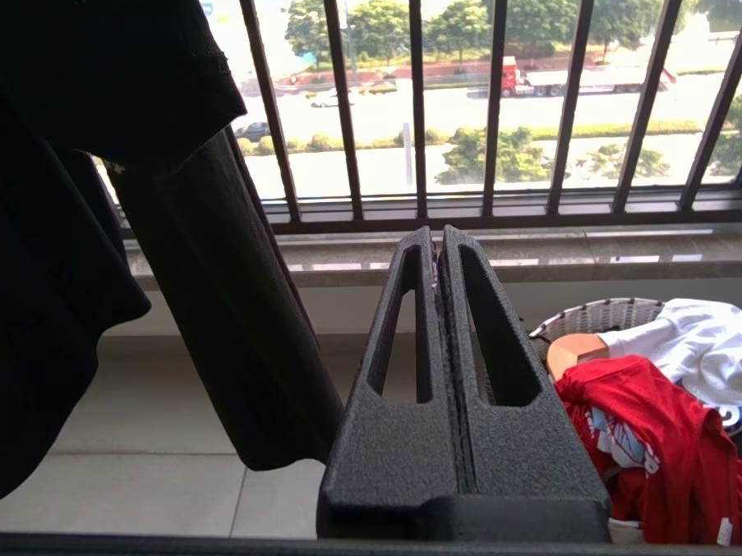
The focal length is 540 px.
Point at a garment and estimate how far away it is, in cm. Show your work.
Pixel: (703, 497)
Edges: (616, 518), (702, 406)
Apparent span = sqrt((702 - 616)^2 + (518 - 406)^2) = 141 px
True span: about 16.9 cm
Depth = focal length * true span / apparent span = 540 * 16.9 / 141 = 64.7 cm
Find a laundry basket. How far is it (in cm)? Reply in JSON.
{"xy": [608, 314], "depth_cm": 86.2}
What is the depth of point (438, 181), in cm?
104.6
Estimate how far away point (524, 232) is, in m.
1.064
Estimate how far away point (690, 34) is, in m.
0.830
